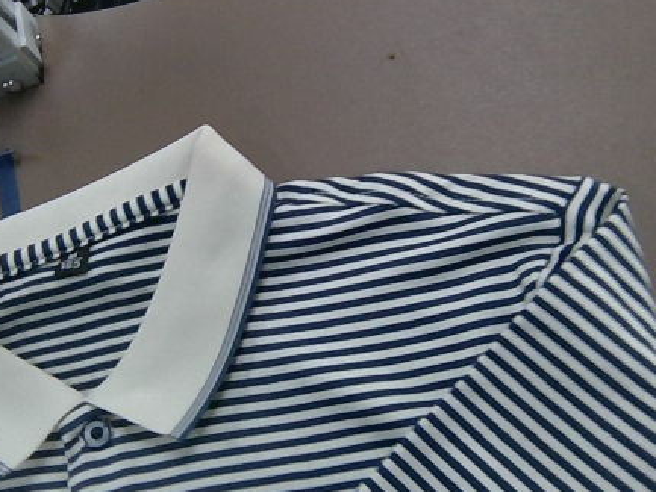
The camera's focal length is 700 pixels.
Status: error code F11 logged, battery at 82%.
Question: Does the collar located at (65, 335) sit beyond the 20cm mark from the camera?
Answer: Yes.

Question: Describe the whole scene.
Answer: A navy and white striped shirt with an off-white collar lies on a flat brownish surface, with its collar, one shoulder and part of a sleeve in view. A dark label sits inside the neck and a button is fastened below the collar. A grey metallic part shows in the top left corner, with a bit of blue at the left edge below it.

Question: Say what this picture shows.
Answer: A striped navy and white polo shirt with a pale collar is laid out on a brownish surface.

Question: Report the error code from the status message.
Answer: F11

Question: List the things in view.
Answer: Striped shirt, brownish surface, blue strip, grey metallic part

